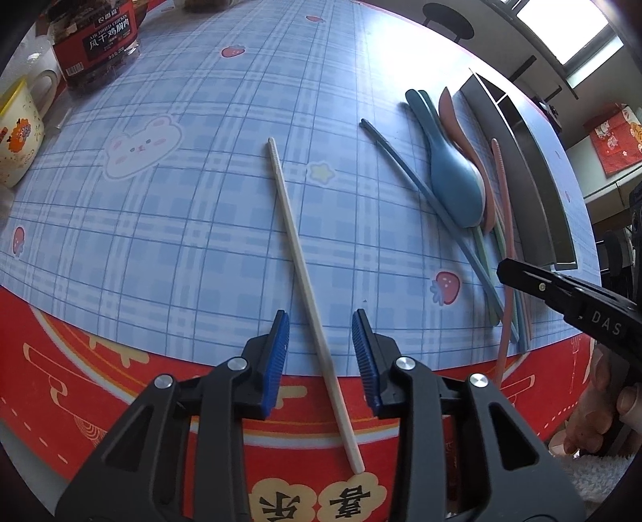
The spot at pixel (344, 160) is at a depth of 16.5 cm.
The spot at pixel (196, 73) has a depth from the camera of 15.6 cm.
Between the spot at pixel (489, 82) and the spot at pixel (379, 404), the one that comes first in depth is the spot at pixel (379, 404).
In this image, the depth of the spot at pixel (504, 191) is roughly 14.1 cm.
The estimated distance from the spot at pixel (379, 404) to the spot at pixel (298, 78) is 23.8 cm.
